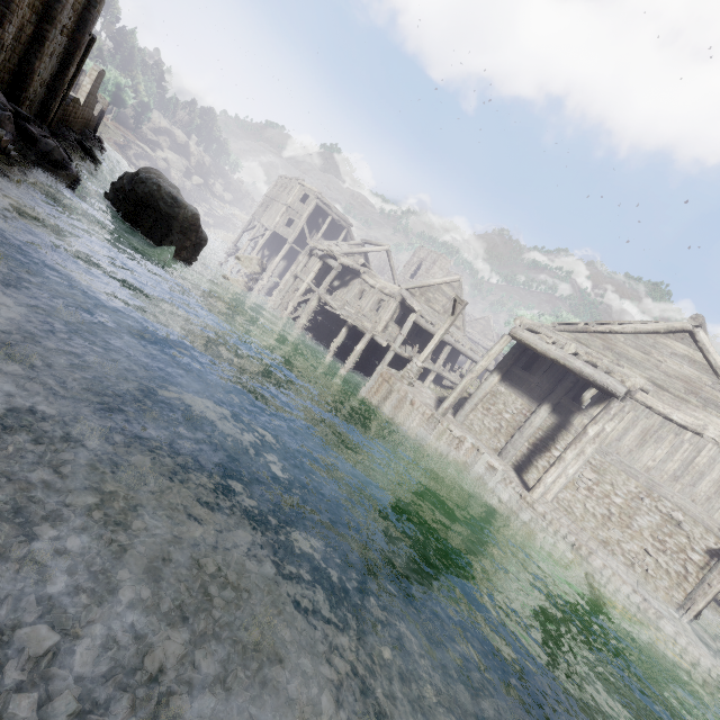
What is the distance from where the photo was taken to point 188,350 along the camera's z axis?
9570mm

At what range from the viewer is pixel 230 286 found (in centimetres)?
2248

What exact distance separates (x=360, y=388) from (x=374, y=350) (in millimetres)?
6591

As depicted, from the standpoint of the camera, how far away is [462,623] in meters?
6.40

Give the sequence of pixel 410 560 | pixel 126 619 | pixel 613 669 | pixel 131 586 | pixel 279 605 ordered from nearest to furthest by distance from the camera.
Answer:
pixel 126 619, pixel 131 586, pixel 279 605, pixel 410 560, pixel 613 669

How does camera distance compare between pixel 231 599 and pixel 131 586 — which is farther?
pixel 231 599

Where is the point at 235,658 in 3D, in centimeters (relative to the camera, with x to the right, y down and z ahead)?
(-120, 287, 346)

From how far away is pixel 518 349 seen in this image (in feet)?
54.0

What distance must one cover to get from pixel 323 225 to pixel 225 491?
36.7 metres

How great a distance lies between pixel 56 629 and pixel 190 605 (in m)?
1.15

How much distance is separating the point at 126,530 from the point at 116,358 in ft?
13.6

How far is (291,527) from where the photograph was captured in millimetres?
5777

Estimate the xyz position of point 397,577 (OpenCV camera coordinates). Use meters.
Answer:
(0.67, 3.88, 6.42)

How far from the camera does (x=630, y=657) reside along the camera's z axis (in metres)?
8.97

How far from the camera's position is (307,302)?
27.9m

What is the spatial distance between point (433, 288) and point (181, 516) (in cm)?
2295

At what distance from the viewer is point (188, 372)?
27.4 feet

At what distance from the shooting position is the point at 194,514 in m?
4.67

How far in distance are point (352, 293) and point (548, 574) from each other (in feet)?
67.7

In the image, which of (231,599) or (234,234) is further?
(234,234)

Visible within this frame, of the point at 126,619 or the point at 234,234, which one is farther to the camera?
the point at 234,234

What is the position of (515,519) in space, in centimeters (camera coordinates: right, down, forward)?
(542, 554, 1252)

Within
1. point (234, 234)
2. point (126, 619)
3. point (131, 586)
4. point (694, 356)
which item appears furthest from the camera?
point (234, 234)
